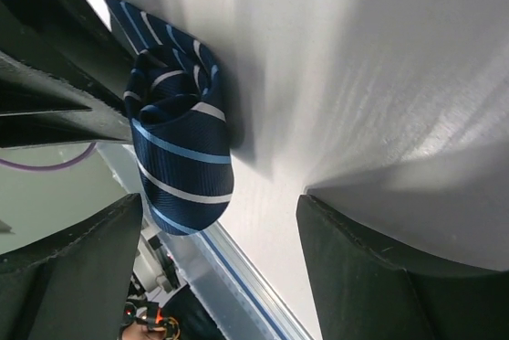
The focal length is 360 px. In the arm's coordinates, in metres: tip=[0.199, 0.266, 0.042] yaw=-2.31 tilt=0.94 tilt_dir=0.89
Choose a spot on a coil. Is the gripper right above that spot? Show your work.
Coil: at (181, 142)
Where the gripper would land: (282, 151)
Offset right in the image ≈ -0.018 m
Offset up in the image ≈ 0.019 m
Image right, in the arm's axes = (cos(yaw), sin(yaw)) = (cos(-2.31), sin(-2.31)) = (-0.674, -0.739)
Image up, in the arm's axes = (-sin(yaw), cos(yaw)) = (0.739, -0.674)
Move = offset right × image right + offset up × image up = -0.018 × (-0.674, -0.739) + 0.019 × (0.739, -0.674) = (0.026, 0.000) m
Goal = tip + move = (0.199, 0.266) + (0.026, 0.000) = (0.225, 0.266) m
Distance to move = √(0.026² + 0.000²) = 0.026 m
Lined up (within 0.02 m)? 0.026 ≥ 0.02, so no
